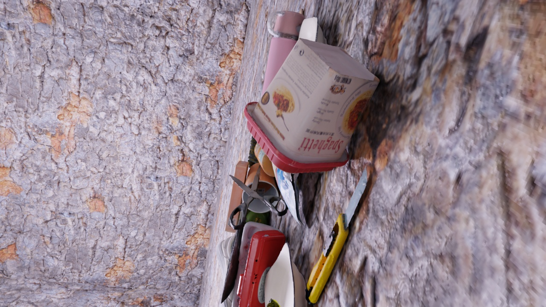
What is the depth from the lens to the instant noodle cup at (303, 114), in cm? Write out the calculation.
Edge pixels: (356, 60), (273, 164)
Actual span across the line of sight: about 15.4 cm
Apparent span = sqrt((356 - 273)^2 + (164 - 60)^2) = 133 px
Focal length: about 390 px
Depth = focal length * actual span / apparent span = 390 * 15.4 / 133 = 45.2 cm
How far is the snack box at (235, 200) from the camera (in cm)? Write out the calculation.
Edge pixels: (243, 161), (229, 232)
Actual span across the line of sight: about 17.1 cm
Apparent span = sqrt((243 - 229)^2 + (232 - 161)^2) = 72 px
Depth = focal length * actual span / apparent span = 390 * 17.1 / 72 = 92.6 cm
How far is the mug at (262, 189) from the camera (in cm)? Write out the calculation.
Edge pixels: (257, 163), (257, 213)
Actual span across the line of sight: about 11.2 cm
Apparent span = 213 - 163 = 50 px
Depth = focal length * actual span / apparent span = 390 * 11.2 / 50 = 87.4 cm
